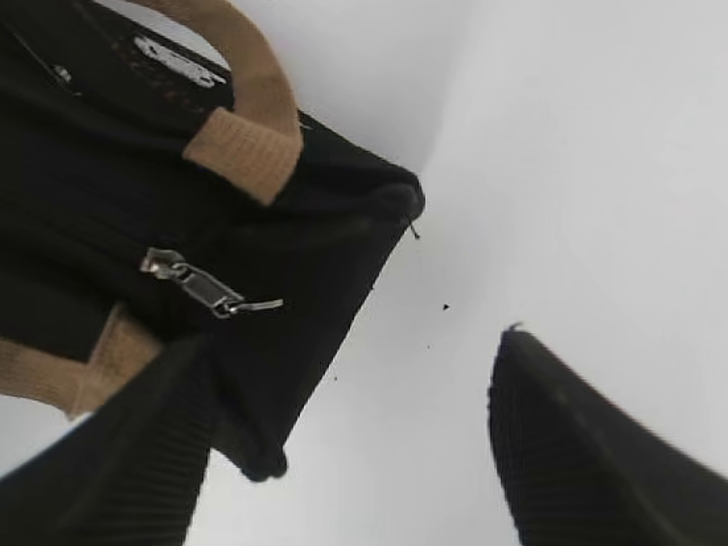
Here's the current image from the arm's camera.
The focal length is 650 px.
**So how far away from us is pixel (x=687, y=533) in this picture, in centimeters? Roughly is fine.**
6 centimeters

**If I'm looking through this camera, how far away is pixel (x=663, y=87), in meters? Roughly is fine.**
0.34 meters

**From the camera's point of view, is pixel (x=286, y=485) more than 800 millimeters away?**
No

